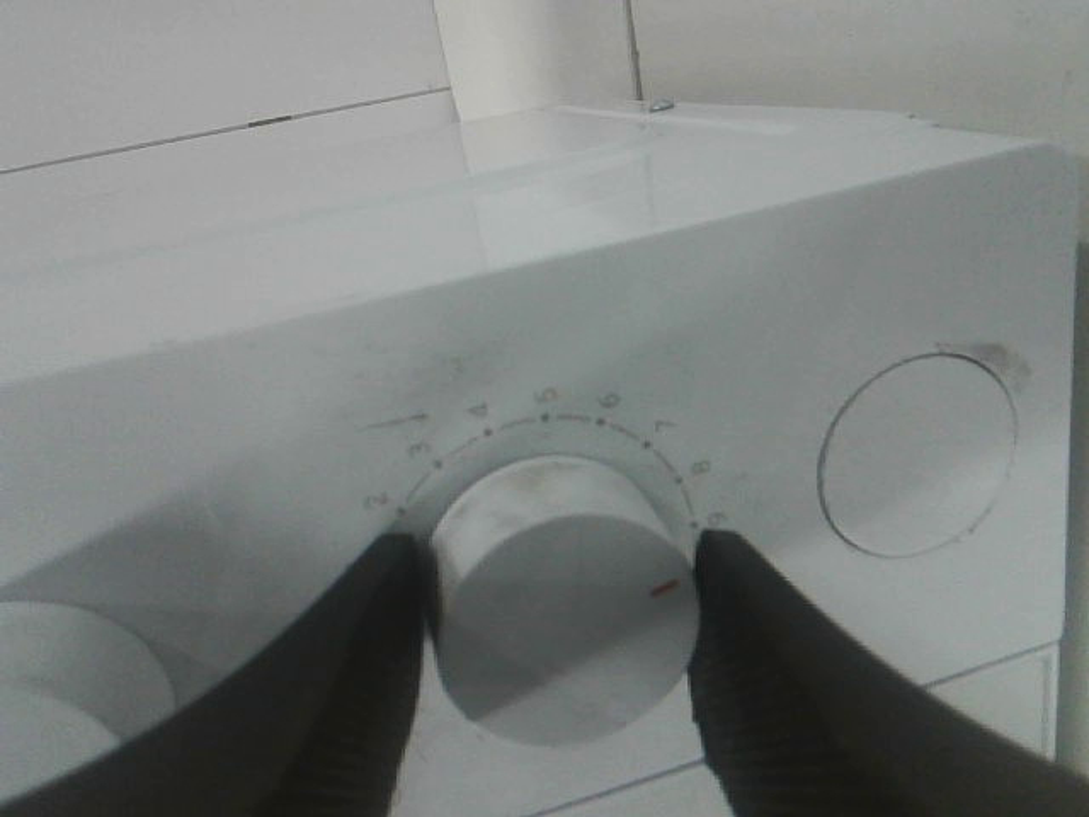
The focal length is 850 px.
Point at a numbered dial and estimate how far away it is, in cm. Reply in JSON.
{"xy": [562, 596], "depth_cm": 10.9}
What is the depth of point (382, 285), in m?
0.117
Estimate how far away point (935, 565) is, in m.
0.142
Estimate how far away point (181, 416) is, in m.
0.110
